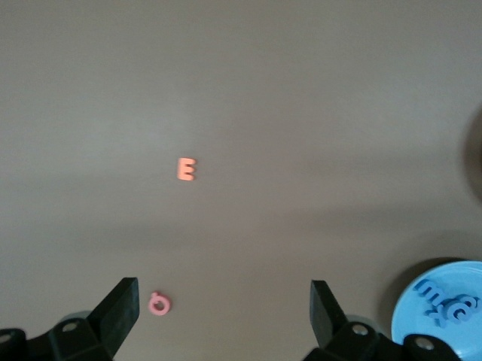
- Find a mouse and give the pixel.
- Not in the image
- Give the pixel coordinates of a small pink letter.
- (159, 304)
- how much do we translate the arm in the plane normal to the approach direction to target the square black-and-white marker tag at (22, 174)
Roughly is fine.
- Not found
